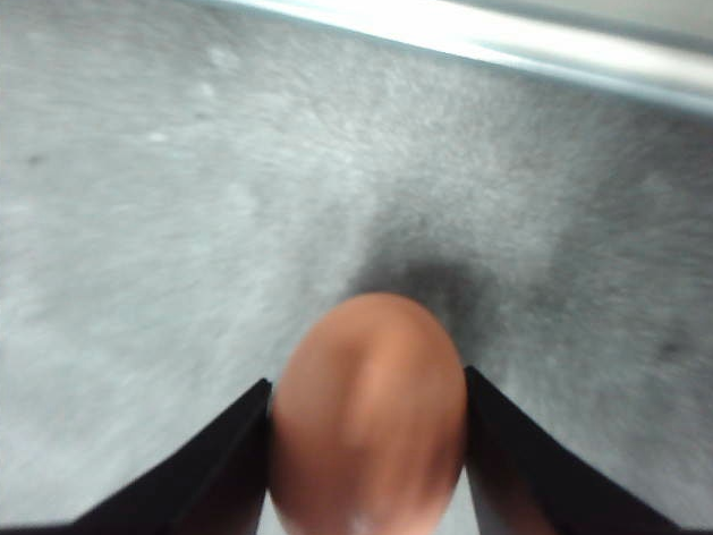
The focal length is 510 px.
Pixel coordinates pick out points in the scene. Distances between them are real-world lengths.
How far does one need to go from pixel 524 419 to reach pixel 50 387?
14.4cm

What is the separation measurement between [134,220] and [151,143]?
0.96 inches

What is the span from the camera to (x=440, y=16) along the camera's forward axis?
111 mm

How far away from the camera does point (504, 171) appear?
5.43 inches

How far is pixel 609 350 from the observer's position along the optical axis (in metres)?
0.131

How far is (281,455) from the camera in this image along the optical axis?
96 mm

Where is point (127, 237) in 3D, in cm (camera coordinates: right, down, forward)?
(-7.1, -0.9, 15.9)

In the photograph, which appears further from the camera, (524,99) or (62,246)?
(62,246)

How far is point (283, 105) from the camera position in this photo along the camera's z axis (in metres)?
0.151

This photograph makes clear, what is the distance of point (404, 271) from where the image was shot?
0.142 meters

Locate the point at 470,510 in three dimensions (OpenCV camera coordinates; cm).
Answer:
(3.1, 6.5, 13.7)

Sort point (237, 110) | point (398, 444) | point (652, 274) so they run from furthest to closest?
point (237, 110) → point (652, 274) → point (398, 444)

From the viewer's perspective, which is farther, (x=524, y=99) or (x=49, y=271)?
(x=49, y=271)

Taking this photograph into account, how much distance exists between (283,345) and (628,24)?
0.128 m

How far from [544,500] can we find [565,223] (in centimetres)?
8.2

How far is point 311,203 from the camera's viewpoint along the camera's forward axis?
0.148 metres

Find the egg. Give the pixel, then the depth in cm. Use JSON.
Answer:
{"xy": [368, 417], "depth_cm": 9.2}

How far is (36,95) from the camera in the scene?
168 mm
